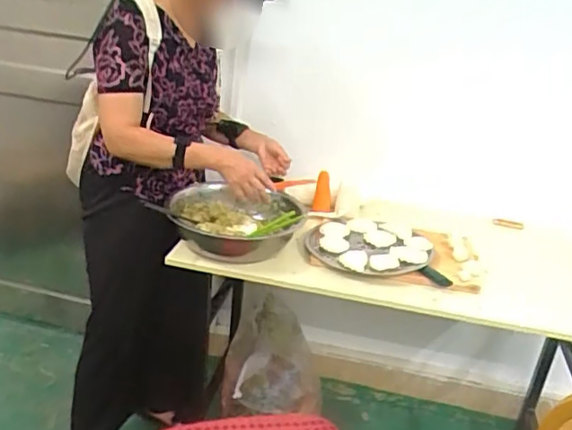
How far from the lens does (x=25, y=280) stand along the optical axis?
209.9 centimetres

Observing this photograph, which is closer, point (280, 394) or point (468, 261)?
point (468, 261)

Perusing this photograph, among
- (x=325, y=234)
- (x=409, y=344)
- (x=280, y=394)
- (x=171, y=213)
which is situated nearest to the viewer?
(x=171, y=213)

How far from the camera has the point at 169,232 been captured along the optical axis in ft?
3.999

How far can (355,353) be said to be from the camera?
6.338ft

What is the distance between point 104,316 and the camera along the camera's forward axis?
4.822 feet

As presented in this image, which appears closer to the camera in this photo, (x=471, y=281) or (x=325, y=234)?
(x=471, y=281)

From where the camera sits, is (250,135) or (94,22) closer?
(94,22)

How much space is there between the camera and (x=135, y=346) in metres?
1.513

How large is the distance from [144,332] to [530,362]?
3.773 feet

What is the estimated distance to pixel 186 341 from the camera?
4.799 ft

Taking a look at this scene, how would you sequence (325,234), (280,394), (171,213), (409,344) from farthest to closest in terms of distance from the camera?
(409,344), (280,394), (325,234), (171,213)

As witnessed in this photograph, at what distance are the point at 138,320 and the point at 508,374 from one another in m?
1.148

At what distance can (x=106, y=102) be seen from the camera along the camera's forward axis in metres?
1.149

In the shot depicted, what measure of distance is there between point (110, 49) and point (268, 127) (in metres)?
0.600

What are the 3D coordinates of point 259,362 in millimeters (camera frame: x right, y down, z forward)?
(-68, 370, 1448)

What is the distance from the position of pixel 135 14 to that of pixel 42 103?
3.226 ft

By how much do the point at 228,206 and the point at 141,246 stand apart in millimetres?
235

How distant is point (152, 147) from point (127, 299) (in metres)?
0.427

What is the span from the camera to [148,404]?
1627 millimetres

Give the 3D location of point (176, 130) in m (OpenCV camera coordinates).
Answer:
(-0.246, -0.189, 1.293)

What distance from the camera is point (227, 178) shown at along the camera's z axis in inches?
49.83

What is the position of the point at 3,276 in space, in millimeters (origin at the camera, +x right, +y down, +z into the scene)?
(-1027, 223, 2090)
